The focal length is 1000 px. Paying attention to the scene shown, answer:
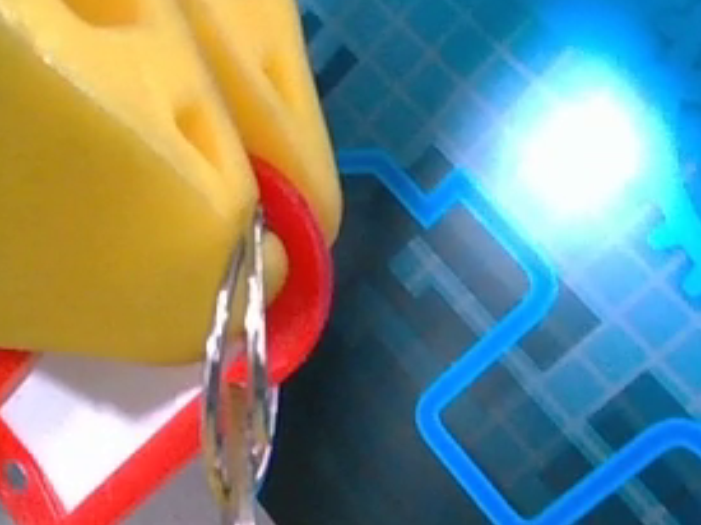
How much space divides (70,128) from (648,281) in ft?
2.144

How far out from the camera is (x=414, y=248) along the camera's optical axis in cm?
74.9

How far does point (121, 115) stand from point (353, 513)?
0.720 m

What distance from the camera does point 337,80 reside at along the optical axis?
0.780m

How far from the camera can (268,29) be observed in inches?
3.47

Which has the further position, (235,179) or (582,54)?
(582,54)

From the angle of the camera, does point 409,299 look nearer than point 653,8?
No

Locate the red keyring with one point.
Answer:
(100, 444)

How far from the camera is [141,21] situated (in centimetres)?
7.3

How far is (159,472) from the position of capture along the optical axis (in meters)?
0.090

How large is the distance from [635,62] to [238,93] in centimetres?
65.1

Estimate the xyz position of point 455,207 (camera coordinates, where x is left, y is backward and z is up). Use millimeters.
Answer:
(-73, -738, 39)

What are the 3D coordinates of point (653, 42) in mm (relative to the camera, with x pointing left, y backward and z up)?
(-195, -687, 144)

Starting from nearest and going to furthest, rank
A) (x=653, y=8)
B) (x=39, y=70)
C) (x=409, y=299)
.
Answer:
(x=39, y=70)
(x=653, y=8)
(x=409, y=299)

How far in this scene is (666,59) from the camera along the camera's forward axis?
0.684m

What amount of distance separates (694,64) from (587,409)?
0.767 feet

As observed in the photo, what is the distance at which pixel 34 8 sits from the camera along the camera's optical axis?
6.1 centimetres

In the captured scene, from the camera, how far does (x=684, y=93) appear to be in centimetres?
67.9
